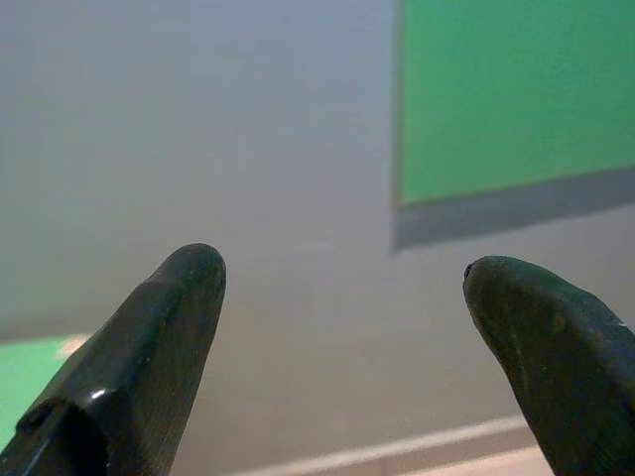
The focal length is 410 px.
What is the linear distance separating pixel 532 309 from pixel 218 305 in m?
0.07

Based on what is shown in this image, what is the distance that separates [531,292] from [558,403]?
0.02 metres

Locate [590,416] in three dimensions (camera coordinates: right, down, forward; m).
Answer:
(0.042, 0.028, 0.062)

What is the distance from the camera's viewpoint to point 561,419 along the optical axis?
69 millimetres

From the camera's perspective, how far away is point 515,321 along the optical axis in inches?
3.23

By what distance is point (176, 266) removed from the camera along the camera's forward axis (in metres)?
0.08

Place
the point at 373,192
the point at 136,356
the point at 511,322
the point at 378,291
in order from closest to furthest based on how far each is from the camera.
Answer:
1. the point at 136,356
2. the point at 511,322
3. the point at 373,192
4. the point at 378,291

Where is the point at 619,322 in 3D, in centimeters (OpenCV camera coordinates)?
(4.9, 1.4, 6.6)

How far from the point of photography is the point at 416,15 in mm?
308

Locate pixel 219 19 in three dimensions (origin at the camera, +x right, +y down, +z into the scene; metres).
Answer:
(-0.072, -0.156, 0.288)

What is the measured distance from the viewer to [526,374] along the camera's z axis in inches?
3.13

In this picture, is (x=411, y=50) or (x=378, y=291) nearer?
(x=411, y=50)

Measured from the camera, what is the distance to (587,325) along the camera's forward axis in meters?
0.07

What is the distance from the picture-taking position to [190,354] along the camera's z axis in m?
0.08

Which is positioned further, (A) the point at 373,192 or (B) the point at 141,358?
(A) the point at 373,192

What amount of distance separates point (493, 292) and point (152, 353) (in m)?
0.07

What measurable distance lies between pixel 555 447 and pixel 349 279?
1.281 ft

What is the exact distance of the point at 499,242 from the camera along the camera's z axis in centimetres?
46.8

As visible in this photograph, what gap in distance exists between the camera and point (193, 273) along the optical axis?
8.2 centimetres

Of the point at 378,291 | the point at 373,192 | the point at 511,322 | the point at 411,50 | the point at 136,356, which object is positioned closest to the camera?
the point at 136,356

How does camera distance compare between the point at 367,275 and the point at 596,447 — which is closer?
the point at 596,447
